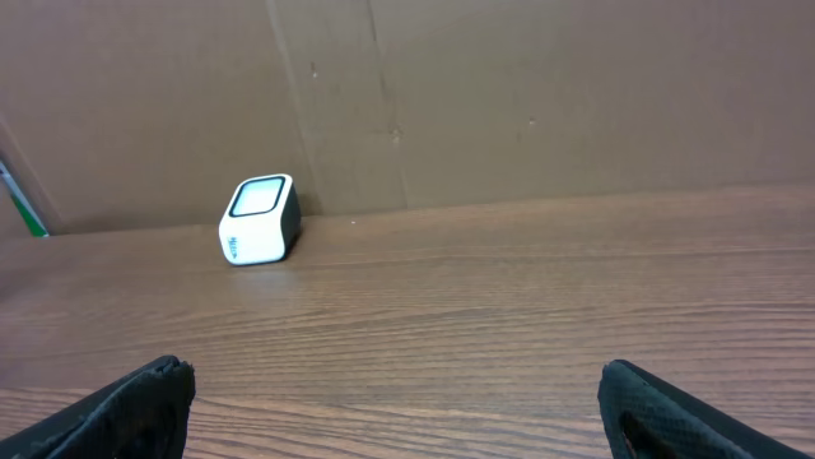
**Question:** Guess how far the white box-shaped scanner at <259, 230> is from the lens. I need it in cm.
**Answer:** 54.9cm.

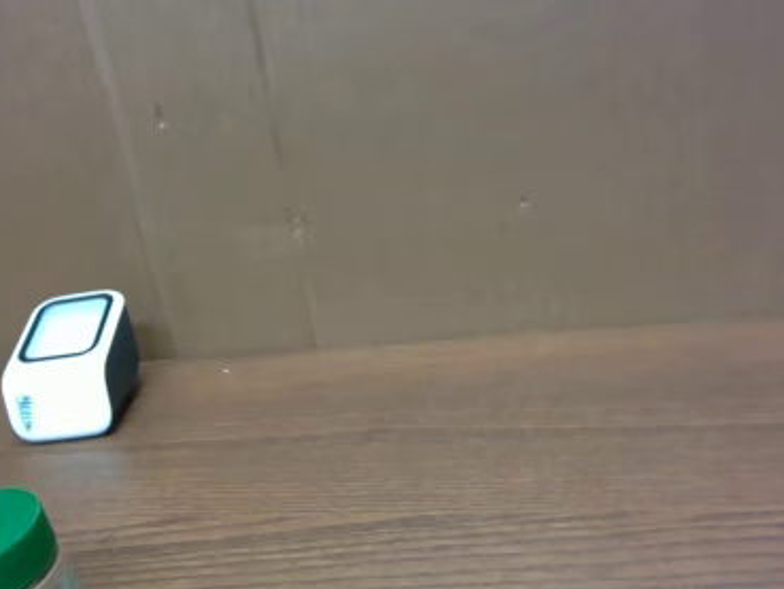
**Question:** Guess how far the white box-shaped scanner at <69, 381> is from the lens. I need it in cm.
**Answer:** 54.9cm.

